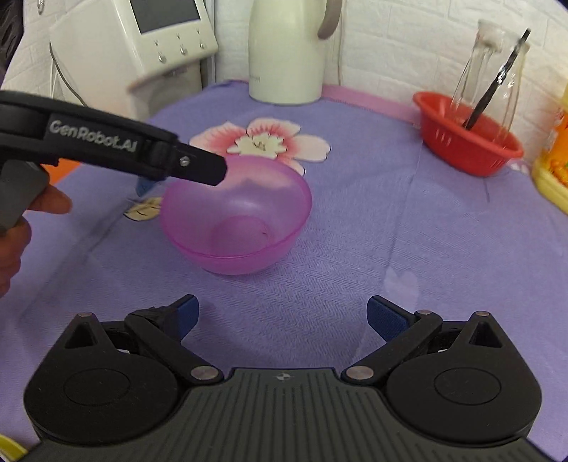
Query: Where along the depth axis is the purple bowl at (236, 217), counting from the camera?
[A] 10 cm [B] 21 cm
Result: [B]
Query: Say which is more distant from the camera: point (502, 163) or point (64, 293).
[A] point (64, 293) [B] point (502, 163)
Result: [B]
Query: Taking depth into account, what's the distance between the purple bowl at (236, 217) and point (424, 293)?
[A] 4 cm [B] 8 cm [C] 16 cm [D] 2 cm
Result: [C]
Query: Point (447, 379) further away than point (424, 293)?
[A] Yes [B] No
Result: [B]
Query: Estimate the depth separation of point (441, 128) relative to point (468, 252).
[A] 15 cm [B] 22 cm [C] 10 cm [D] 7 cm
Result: [D]
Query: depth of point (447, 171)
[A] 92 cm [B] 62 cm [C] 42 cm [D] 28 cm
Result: [D]
